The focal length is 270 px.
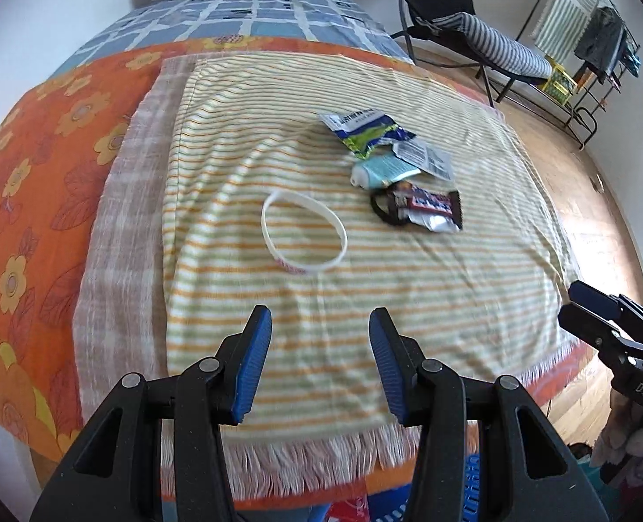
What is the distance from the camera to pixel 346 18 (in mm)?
564

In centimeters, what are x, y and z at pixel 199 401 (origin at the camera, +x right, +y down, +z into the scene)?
(-3.2, 3.8, 6.0)

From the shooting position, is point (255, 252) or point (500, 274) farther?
point (500, 274)

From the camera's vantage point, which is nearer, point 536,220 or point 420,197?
point 420,197

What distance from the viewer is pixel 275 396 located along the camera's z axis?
0.519 feet

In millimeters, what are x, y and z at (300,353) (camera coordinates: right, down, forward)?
(-14, 61, 171)

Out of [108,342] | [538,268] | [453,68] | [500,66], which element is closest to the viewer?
[108,342]

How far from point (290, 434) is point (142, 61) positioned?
559 millimetres

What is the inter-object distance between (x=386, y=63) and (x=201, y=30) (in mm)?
436

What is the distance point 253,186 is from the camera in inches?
8.35

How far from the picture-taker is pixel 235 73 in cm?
27.0

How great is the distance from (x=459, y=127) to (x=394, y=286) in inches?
11.95

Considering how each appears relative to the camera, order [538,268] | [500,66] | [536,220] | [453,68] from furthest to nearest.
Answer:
[453,68] > [500,66] > [536,220] > [538,268]

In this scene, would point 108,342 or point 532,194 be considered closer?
point 108,342

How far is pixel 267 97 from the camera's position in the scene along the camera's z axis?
26.3 centimetres

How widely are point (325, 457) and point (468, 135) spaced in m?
0.433

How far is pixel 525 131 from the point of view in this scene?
1.171 metres

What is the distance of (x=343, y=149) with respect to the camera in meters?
0.252

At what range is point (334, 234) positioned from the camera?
0.698 feet

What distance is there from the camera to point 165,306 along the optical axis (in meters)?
0.161

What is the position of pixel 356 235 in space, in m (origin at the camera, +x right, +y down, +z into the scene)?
(0.028, -0.020, 0.217)

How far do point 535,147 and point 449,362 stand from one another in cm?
164.5

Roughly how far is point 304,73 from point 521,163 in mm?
394
